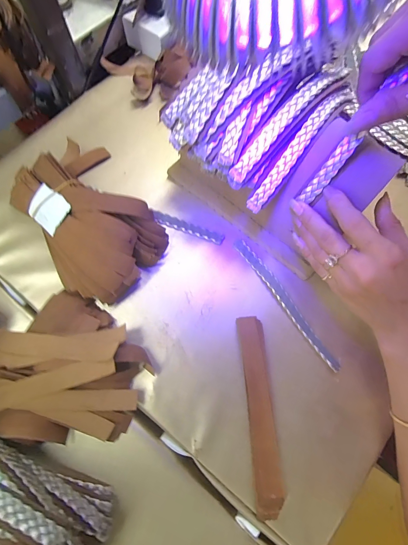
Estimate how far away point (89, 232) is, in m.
0.288
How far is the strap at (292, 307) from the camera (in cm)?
31.6
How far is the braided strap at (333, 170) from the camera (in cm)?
24.5
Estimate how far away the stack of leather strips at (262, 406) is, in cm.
28.4
